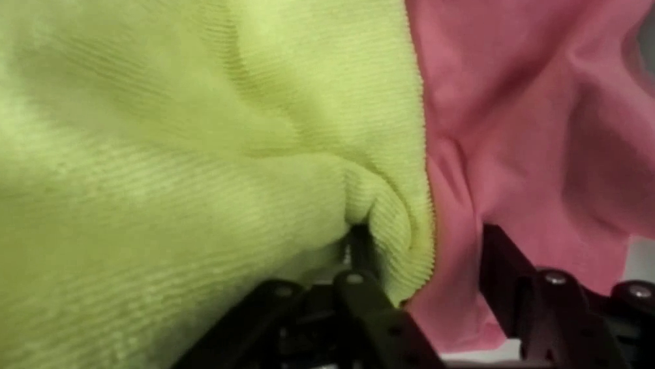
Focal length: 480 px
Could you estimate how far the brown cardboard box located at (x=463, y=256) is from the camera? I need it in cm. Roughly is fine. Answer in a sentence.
I can't find the brown cardboard box in this picture.
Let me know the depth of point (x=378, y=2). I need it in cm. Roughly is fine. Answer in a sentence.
Along the camera's viewing axis, point (x=378, y=2) is 14 cm out.
